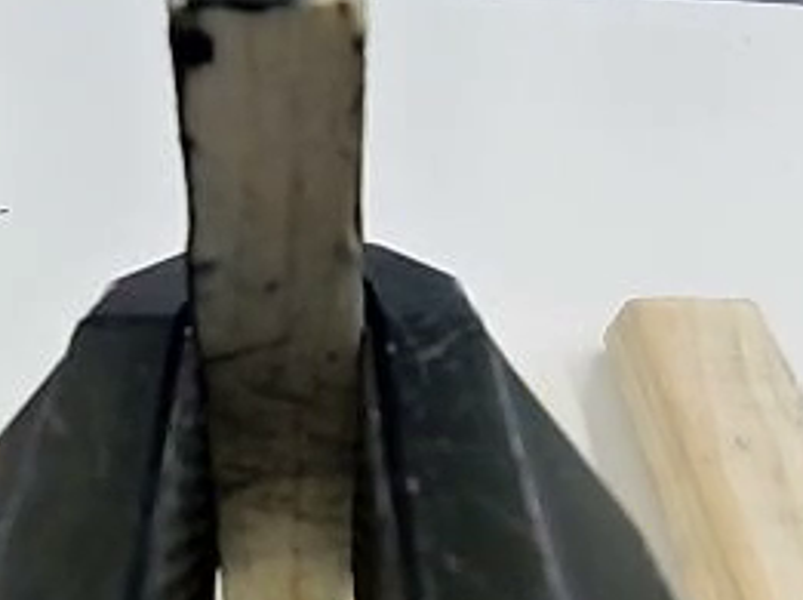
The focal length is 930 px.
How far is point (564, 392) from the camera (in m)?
0.229
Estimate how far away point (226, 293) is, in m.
0.066
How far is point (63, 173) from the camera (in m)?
0.276
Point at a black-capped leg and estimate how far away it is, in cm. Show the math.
Location: (269, 367)
Opposite edges: (204, 384), (358, 384)
Span in the image = 358 - 204 = 154 px
Physical span ≈ 1.2 cm
Distance = focal length × physical span / span in the image = 930 × 1.2 / 154 = 7.2 cm
